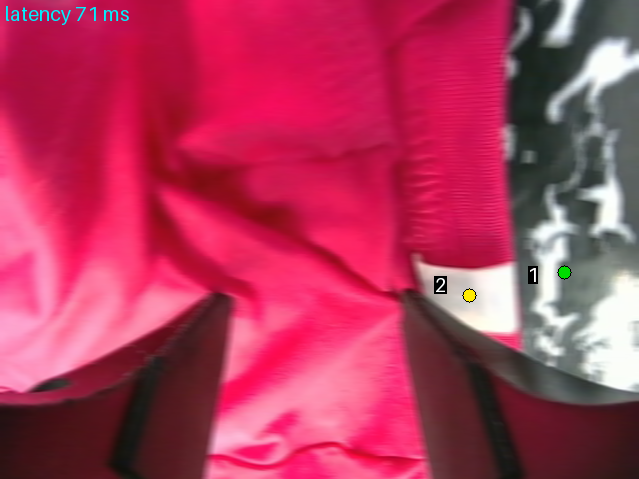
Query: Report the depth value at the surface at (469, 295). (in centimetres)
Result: Approximately 13.5cm.
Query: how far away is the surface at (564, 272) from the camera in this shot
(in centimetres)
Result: Approximately 13.7cm.
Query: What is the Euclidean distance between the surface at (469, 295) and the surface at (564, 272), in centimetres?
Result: Approximately 3.1cm.
